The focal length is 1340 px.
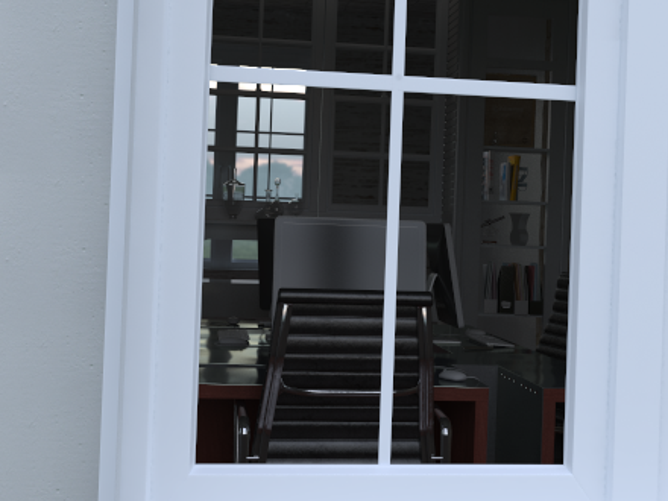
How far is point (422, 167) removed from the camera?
7.96 metres

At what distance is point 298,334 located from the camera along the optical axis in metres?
3.64

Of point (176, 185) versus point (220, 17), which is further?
point (220, 17)

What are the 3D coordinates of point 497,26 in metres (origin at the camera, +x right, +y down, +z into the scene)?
(1.22, -1.68, 9.95)

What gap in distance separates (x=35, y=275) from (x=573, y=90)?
0.83m

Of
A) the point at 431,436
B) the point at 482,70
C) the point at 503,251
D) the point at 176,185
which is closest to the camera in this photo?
the point at 176,185

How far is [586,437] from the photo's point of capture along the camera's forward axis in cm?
196

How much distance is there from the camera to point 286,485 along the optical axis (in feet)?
6.31

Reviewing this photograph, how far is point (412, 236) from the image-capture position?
431 cm

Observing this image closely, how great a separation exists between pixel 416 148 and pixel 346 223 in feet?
12.2

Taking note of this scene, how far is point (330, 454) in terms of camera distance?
147 inches

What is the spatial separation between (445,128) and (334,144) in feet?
2.17

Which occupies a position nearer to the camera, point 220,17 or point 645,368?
point 645,368

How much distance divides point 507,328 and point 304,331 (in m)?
5.80

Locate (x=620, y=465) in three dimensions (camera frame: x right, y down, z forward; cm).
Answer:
(42, 32, 195)

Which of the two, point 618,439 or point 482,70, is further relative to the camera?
point 482,70

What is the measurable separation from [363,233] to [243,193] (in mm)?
3421

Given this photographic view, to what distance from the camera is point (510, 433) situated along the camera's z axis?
14.3 feet

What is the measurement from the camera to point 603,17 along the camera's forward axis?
195 centimetres

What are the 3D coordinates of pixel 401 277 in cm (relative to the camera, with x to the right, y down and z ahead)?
(22, 8, 429)

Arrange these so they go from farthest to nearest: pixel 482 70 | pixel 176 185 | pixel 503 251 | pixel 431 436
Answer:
pixel 503 251 → pixel 482 70 → pixel 431 436 → pixel 176 185

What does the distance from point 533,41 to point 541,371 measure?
4.75 metres

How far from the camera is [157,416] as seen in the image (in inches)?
75.0
